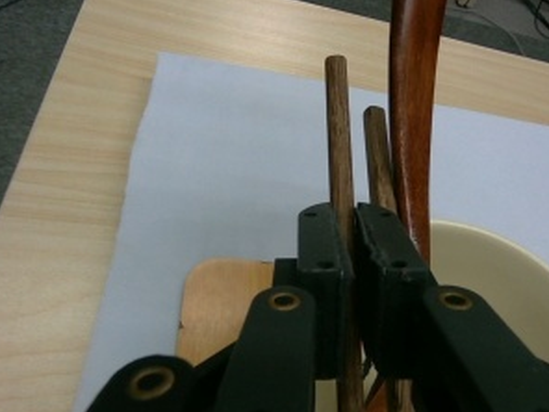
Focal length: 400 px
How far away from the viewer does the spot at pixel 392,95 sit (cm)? 9.5 cm
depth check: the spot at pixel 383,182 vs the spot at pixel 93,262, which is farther the spot at pixel 93,262
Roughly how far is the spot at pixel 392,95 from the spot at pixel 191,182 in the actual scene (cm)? 12.0 cm
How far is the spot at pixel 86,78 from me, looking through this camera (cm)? 23.1 cm
